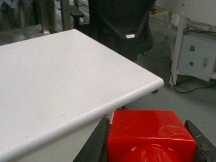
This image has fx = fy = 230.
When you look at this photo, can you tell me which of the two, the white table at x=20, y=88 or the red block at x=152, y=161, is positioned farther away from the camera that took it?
the white table
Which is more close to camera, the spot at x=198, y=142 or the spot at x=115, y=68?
the spot at x=198, y=142
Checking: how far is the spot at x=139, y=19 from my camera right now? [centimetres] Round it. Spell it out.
one hundred forty-five centimetres
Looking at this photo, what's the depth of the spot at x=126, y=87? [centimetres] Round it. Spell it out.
fifty-nine centimetres
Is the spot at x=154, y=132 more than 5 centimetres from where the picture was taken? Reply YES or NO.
YES
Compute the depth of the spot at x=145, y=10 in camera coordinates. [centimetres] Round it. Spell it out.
one hundred forty-three centimetres
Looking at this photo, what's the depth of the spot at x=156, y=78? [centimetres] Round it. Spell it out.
sixty-three centimetres
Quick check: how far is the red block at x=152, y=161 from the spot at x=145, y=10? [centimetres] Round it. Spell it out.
one hundred forty-five centimetres
